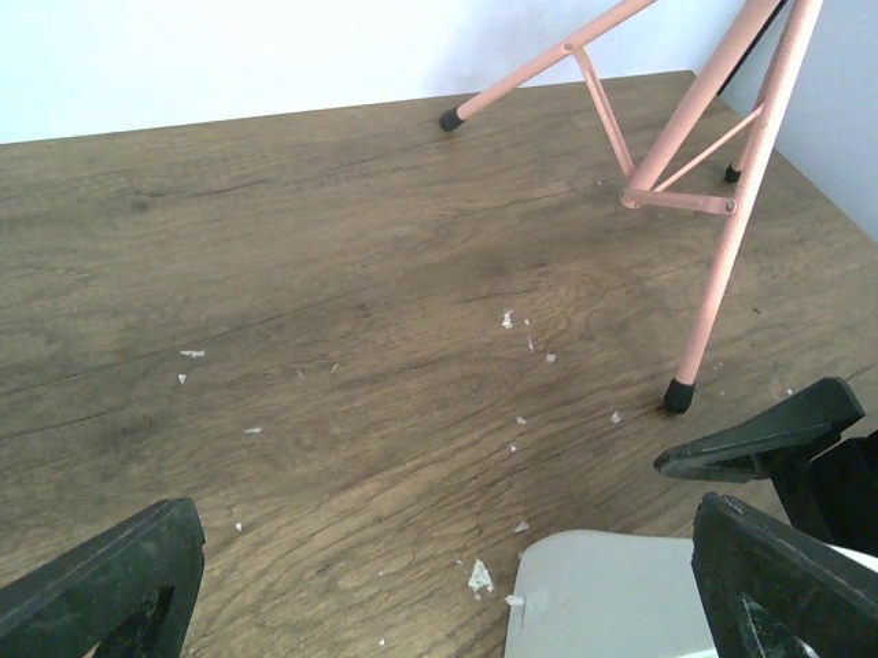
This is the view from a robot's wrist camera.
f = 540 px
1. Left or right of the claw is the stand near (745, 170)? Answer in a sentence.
Compared with the jaws, the stand near (745, 170) is off to the right.
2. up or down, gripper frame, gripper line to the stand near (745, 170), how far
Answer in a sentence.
Aligning the fingers with the stand near (745, 170), as seen in the wrist camera, takes a vertical move of 2.1 cm up.
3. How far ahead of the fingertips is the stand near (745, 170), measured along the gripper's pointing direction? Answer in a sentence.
Along the tool axis, the stand near (745, 170) sits beyond the tool tip by 29.5 cm.
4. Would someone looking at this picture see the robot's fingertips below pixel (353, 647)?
No.
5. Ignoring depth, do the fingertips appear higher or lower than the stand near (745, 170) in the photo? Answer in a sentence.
The fingertips are lower in the photo.
